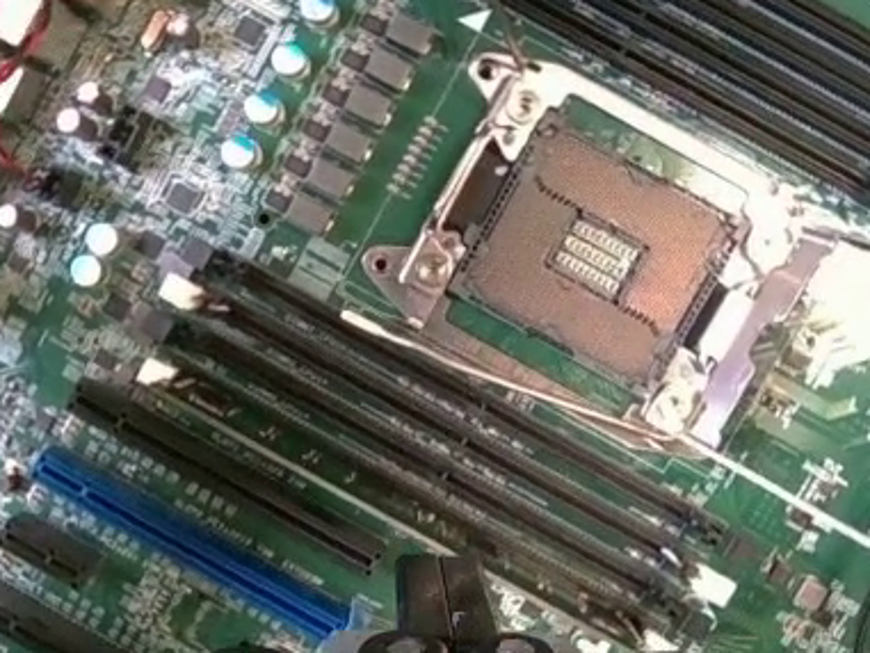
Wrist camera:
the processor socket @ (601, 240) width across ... 2.3 inches
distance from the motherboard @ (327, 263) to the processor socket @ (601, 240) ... 2.8 inches
